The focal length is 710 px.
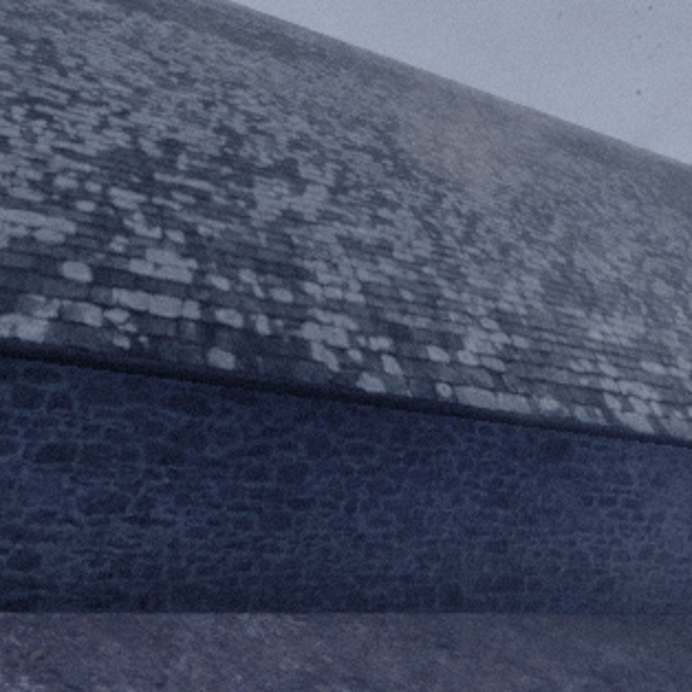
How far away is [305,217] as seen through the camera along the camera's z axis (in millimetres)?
10485

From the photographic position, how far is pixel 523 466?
1077 centimetres

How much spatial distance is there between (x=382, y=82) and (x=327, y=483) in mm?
9393

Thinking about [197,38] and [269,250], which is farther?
[197,38]

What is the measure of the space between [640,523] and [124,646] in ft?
26.8

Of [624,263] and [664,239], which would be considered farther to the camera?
[664,239]

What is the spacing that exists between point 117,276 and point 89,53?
4799 mm

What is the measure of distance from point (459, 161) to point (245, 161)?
206 inches

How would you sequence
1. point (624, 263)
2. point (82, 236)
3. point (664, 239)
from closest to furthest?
point (82, 236) < point (624, 263) < point (664, 239)

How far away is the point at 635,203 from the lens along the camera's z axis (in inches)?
666

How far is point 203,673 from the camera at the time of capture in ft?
25.3

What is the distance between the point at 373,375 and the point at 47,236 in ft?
14.4

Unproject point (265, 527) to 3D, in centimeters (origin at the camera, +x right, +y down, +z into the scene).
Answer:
(-103, 214, 897)

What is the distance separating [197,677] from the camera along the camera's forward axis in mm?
7614

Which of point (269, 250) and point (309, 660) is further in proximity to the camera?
point (269, 250)

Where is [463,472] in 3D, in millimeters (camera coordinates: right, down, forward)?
(1544, 1639, 10270)

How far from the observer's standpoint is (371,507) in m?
9.66

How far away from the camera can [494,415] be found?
10.1m

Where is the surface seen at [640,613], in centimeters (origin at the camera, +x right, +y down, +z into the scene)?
(453, 407, 1254)

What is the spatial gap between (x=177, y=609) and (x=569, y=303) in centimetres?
810

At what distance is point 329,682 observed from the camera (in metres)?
8.24

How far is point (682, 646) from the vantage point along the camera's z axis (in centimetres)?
1174

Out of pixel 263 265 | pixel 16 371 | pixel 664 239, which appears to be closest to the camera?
pixel 16 371
